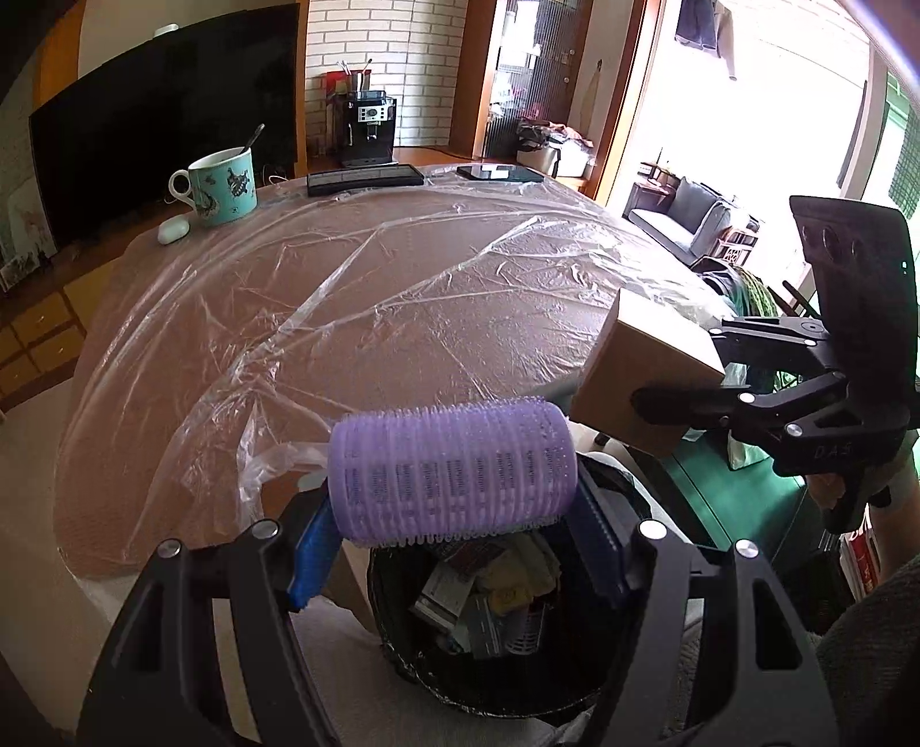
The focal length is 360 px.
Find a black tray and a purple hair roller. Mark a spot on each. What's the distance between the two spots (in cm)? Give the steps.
Black tray: at (365, 180), depth ≈ 39.9 cm
Purple hair roller: at (452, 472), depth ≈ 8.7 cm
Difference across the image ≈ 30.1 cm
Depth difference = 39.9 - 8.7 = 31.2 cm
Straight-line distance = √(difference across the image² + depth difference²) = √(30.1² + 31.2²) = 43.4 cm
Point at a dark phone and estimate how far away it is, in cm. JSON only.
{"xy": [499, 173], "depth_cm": 50.2}
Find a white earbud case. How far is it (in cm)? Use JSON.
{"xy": [173, 230], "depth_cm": 29.5}
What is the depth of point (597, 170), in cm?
152.1
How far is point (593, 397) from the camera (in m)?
0.152
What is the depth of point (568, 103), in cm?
146.7
